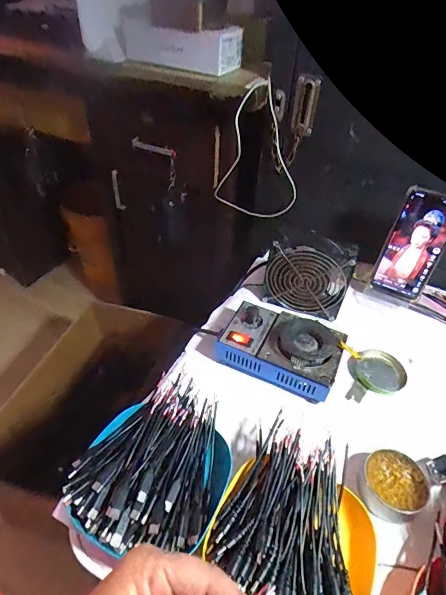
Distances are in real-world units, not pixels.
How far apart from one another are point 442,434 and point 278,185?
0.46 m

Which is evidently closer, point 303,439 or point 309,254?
point 303,439

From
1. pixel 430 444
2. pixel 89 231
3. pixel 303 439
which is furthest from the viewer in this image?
pixel 89 231

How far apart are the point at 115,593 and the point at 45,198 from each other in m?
1.21

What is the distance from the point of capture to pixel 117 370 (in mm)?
942

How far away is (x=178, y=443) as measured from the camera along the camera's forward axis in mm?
386

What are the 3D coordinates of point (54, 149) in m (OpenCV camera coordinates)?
(-0.471, -0.414, 1.060)

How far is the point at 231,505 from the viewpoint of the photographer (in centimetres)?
34.5

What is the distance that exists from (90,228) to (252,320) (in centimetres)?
86.3

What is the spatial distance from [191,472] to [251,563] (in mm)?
97

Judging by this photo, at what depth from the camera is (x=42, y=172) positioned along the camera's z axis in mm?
1052

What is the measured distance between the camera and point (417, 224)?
54.9 cm

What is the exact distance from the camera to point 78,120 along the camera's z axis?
1.00 metres

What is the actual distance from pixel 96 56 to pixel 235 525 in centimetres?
72.4

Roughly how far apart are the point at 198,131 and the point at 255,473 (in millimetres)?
588

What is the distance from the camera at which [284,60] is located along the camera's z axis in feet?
1.87

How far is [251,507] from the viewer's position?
13.43 inches

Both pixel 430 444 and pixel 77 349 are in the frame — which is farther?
pixel 77 349

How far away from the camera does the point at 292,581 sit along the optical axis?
12.15 inches

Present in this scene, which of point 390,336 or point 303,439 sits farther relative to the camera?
point 390,336

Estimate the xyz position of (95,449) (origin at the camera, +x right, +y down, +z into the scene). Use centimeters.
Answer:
(-12.6, 15.1, 37.7)

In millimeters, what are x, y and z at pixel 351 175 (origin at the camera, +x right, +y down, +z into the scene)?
(212, -202, 626)

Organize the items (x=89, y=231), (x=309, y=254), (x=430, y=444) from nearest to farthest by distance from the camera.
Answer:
(x=430, y=444), (x=309, y=254), (x=89, y=231)
